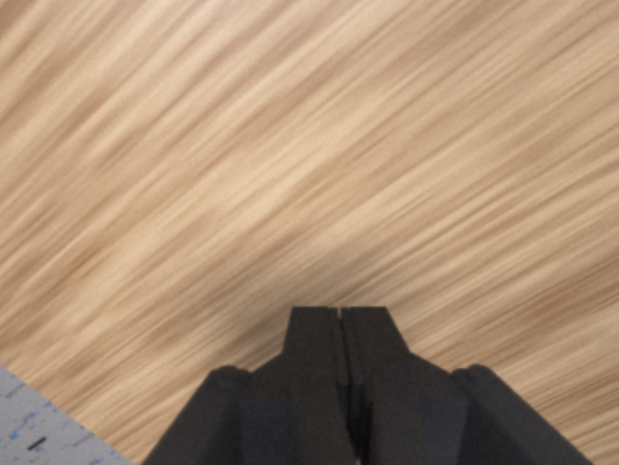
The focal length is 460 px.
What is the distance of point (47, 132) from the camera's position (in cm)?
15.3

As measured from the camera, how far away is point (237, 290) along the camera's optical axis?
0.581 ft

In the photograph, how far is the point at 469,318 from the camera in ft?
0.602

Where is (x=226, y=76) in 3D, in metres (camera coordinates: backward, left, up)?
(-0.147, 0.026, 0.048)

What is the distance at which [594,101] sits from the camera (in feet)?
0.499

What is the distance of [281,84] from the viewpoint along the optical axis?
14.8 cm

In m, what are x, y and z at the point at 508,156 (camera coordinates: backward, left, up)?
(-0.158, -0.066, 0.024)

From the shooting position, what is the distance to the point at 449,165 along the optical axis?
0.159 metres

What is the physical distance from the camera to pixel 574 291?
7.05 inches

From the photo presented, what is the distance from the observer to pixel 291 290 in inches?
6.99

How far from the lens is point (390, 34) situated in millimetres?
143

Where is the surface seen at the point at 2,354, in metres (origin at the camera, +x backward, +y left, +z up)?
(-0.188, 0.131, -0.052)
